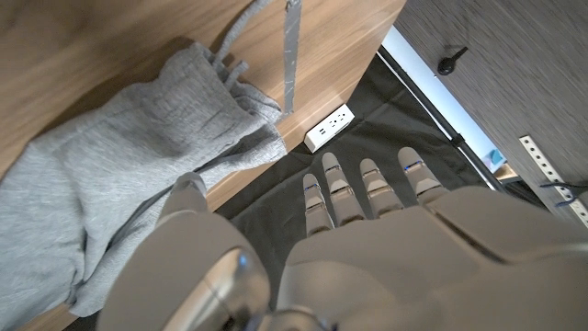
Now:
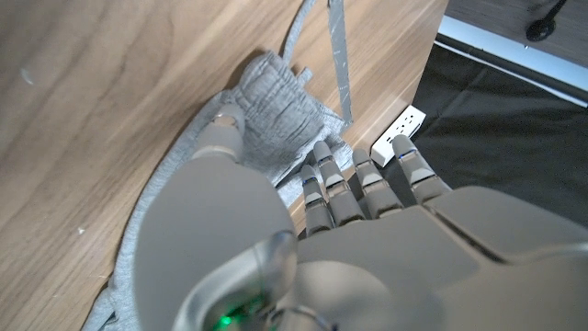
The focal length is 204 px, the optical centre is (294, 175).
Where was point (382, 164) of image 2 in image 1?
[312, 150]
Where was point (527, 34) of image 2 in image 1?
[438, 66]
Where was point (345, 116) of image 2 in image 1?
[287, 105]
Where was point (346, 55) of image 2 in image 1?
[296, 55]
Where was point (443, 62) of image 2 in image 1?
[377, 74]
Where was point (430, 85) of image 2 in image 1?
[363, 91]
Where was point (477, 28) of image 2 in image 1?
[410, 46]
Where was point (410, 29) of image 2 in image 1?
[355, 44]
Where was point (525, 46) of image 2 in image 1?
[434, 75]
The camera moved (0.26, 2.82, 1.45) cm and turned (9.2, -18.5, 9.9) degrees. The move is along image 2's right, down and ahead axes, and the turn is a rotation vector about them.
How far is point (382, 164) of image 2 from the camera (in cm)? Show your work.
Match in image 1: (312, 150)
Lens distortion: small
With the camera's turn undone = (312, 150) rotated by (-9.2, 18.5, -9.9) degrees = (380, 173)
Disparity in y = 173 − 164 = 9 px, too small to triangulate
Depth ≈ 53.3 cm
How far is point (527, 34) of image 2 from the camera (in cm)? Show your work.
Match in image 1: (438, 66)
Lens distortion: small, but non-square pixels can throw off triangulation
Depth ≈ 92.8 cm
